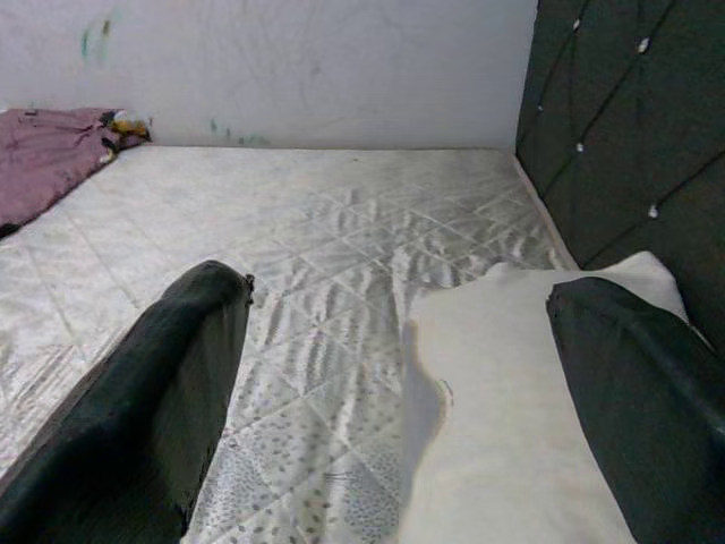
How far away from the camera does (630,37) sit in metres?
0.644

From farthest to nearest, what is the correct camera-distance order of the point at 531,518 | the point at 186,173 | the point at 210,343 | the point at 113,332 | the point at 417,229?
the point at 186,173
the point at 417,229
the point at 113,332
the point at 531,518
the point at 210,343

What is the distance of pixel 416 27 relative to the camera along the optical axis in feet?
3.671

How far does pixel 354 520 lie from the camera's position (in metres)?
0.471

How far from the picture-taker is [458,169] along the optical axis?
3.753 feet

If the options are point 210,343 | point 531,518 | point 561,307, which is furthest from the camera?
point 531,518

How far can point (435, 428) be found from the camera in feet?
1.341

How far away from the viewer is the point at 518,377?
387 millimetres

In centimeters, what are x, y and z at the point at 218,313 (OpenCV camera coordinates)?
(-2.5, 0.8, 8.0)

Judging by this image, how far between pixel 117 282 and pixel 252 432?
0.422 m

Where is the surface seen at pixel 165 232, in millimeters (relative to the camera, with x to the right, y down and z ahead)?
(-401, -73, 936)

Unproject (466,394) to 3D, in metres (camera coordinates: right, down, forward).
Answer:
(0.089, 0.110, 0.403)

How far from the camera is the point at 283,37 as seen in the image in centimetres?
117.1

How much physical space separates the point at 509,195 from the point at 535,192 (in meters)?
0.060

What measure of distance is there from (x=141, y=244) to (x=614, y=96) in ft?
2.817

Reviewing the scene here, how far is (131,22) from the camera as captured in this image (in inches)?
46.67

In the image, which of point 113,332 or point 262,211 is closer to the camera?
point 113,332

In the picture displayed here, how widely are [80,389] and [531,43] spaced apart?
48.89 inches

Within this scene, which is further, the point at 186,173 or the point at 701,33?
the point at 186,173

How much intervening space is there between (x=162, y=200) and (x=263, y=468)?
745 mm

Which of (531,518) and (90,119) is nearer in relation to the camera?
(531,518)

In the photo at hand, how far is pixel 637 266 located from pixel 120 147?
1.299 m

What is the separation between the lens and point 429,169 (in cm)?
115.0
